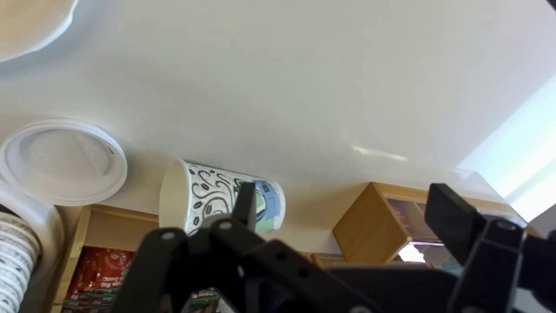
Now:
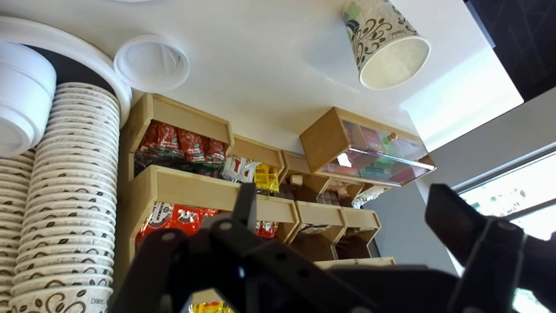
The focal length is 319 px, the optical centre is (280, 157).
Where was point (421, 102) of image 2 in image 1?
[500, 155]
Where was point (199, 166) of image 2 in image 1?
hidden
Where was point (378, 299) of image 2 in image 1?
on the gripper
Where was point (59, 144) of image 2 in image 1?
out of view
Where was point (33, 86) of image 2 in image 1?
out of view
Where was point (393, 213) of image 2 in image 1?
hidden
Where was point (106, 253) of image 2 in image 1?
out of view
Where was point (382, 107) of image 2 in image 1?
[444, 171]
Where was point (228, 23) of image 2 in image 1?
[171, 82]
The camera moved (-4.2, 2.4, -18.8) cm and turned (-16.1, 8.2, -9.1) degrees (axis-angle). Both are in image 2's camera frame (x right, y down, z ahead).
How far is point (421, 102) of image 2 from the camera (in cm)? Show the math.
In image 1: (500, 155)
Lens distortion: small
Without the rotation = (500, 155) rotated by (16.1, -8.2, 9.1) degrees = (447, 97)
Shift in x = 447 − 421 = 26 px
Pixels from centre = 447 − 280 = 167 px
Depth = (focal length × move right − pixels from centre × move ahead) ÷ shift = (319 × (-4.2) − 167 × (-18.8)) ÷ 26 = (-1339.8 − (-3139.6)) ÷ 26 = 1799.8 ÷ 26 = 69.2 cm
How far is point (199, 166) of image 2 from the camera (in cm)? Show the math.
In image 1: hidden, so can't triangulate
Estimated depth ≈ 53.4 cm
